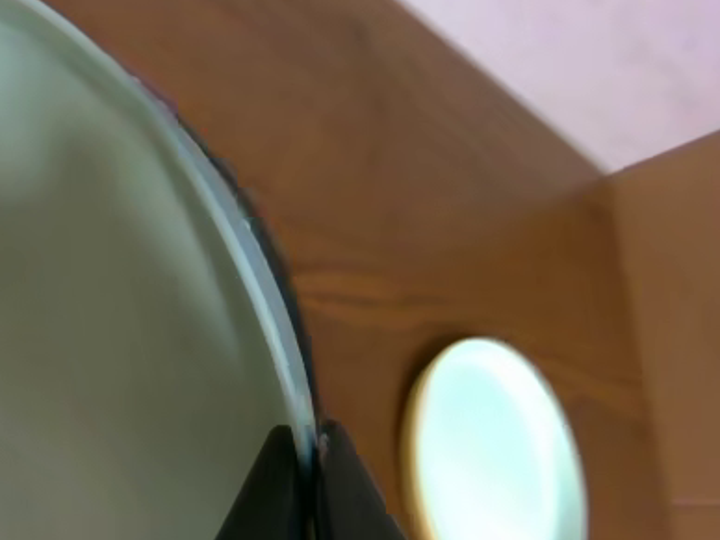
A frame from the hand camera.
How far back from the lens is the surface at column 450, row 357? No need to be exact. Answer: 46 cm
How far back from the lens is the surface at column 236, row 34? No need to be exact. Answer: 42 cm
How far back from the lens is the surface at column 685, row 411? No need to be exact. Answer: 69 cm
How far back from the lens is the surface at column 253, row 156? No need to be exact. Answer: 39 cm
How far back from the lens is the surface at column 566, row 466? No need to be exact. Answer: 52 cm
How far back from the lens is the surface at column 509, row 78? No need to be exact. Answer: 71 cm
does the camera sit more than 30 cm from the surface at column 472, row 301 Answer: yes
